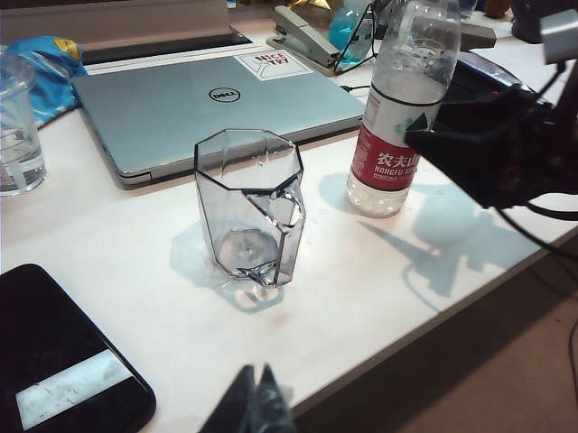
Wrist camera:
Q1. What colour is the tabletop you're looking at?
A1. White.

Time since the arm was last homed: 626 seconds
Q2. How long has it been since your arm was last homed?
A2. 626 seconds.

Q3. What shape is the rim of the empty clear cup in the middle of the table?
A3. The rim is a polygon with several straight sides and distinct corners.

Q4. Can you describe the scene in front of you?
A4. I see a white table with a clear faceted cup near the middle, a closed Dell laptop behind it and a dark-screened phone to the left. A clear plastic bottle with a red and white label stands to the right, next to a black robotic gripper or arm. More items, including a stapler and a blue packet, are towards the back.

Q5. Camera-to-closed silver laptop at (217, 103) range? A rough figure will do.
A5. 0.51m

